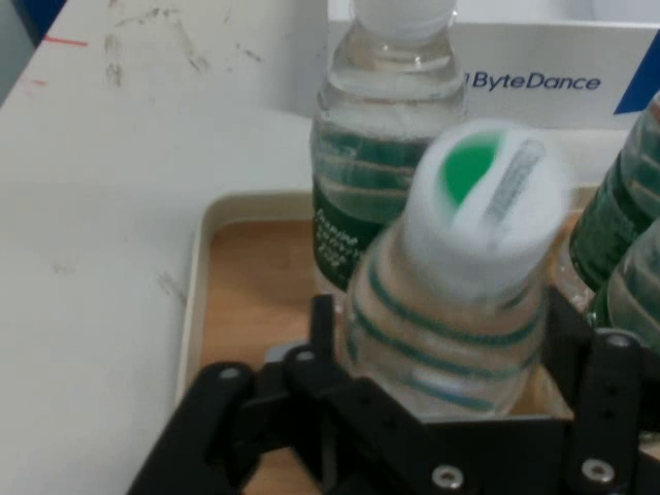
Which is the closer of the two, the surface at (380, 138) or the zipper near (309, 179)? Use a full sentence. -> I can't see the zipper here.
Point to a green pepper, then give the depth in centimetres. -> This photo doesn't show any green pepper.
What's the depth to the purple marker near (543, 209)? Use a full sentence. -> I can't spot any purple marker.
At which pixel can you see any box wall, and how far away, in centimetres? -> (535, 79), 37.1 cm
